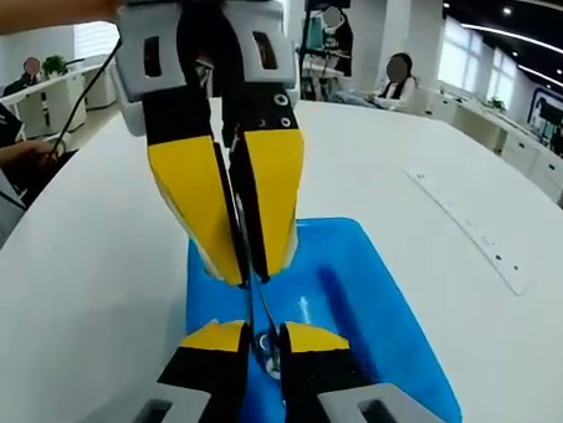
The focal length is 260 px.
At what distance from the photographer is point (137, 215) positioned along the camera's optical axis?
248 mm

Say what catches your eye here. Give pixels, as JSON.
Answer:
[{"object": "tweezers", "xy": [250, 305]}]

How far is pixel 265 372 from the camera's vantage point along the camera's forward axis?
5.57 inches

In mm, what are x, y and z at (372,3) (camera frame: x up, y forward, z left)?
(3605, 3320, -1654)

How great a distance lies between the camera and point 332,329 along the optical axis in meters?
0.173

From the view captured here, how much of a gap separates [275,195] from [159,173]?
36 mm

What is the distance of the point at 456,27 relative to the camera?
10.993 feet

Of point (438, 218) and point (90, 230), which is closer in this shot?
point (90, 230)

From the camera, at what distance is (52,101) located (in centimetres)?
212.9

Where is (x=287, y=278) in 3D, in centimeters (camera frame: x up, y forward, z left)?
(-5.4, 20.8, -0.5)

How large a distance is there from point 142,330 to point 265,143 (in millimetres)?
155

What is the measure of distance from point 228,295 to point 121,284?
9.0cm

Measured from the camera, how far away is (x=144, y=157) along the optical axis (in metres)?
0.357

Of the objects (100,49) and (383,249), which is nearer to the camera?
(383,249)

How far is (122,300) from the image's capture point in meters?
0.166

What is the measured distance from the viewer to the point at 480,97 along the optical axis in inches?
165.46

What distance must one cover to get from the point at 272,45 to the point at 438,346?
0.230 m

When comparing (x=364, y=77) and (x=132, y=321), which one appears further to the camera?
(x=364, y=77)
